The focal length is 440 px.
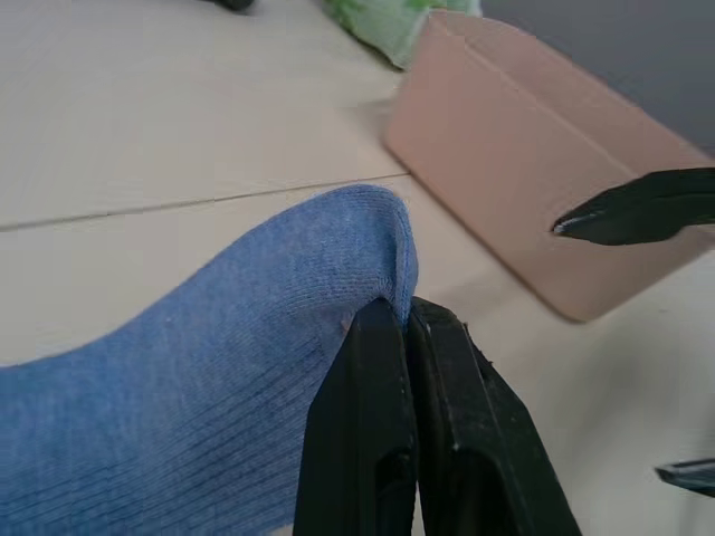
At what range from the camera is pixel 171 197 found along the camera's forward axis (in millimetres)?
243

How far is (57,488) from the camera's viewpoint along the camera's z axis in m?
0.11

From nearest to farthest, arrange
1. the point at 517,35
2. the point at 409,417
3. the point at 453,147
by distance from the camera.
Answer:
the point at 409,417 < the point at 453,147 < the point at 517,35

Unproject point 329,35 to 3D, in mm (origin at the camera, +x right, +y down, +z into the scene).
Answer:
(-34, -266, 511)

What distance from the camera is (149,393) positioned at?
0.410 ft

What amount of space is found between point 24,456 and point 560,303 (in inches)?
11.56

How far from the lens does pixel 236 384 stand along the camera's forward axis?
0.368 ft

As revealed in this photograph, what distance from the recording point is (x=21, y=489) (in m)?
0.11

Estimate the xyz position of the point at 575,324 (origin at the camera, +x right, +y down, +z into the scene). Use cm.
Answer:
(14.7, 4.1, 29.8)

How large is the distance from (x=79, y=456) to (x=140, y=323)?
0.137ft

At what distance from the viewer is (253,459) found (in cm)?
10.7

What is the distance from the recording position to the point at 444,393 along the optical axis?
0.209 ft

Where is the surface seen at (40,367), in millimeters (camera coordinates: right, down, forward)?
(-96, 31, 132)

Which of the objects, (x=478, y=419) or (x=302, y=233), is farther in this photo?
(x=302, y=233)

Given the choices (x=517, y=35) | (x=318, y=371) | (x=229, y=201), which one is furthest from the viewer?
(x=517, y=35)

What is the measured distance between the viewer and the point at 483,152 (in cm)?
30.9

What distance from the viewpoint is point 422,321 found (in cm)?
7.8

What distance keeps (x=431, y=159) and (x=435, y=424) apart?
0.30 meters

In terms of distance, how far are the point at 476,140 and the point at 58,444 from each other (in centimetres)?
28.7

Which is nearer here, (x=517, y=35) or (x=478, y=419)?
(x=478, y=419)

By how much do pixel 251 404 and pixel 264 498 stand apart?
0.073 feet

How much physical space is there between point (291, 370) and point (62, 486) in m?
0.07

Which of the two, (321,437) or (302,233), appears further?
(302,233)
